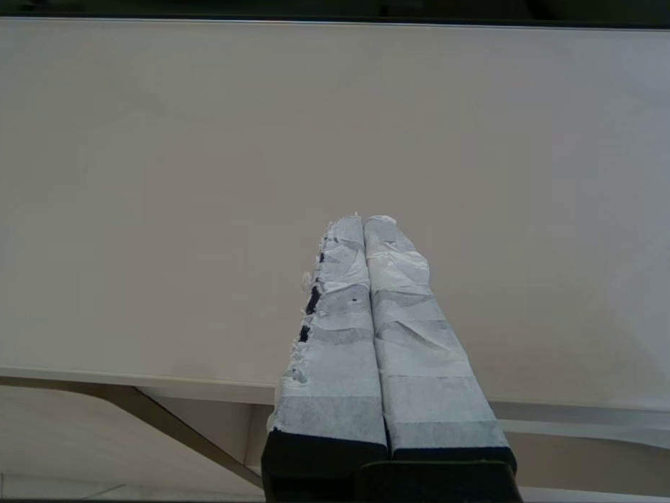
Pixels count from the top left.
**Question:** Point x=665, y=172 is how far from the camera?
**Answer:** about 0.278 metres

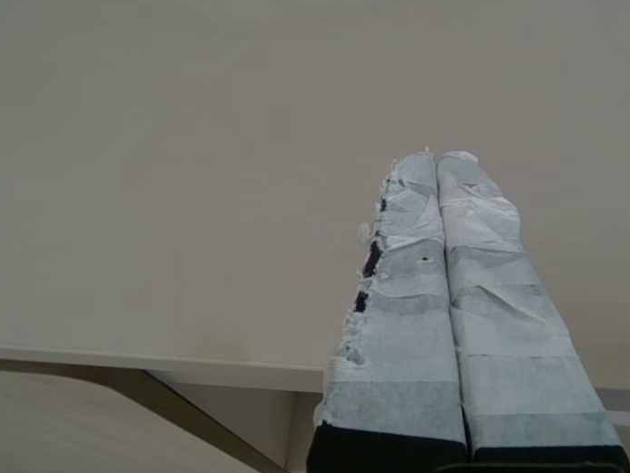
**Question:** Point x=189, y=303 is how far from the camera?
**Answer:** about 0.228 metres

